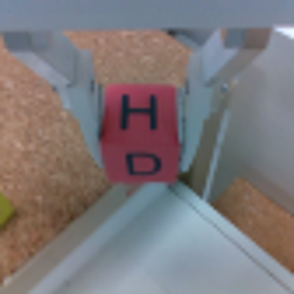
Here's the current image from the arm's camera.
Not the length, the width: how wide is the pink block at (x=141, y=138)?
3.5 centimeters.
How much does the pink block at (x=141, y=138) measure along its longest side?
5.0 centimeters.
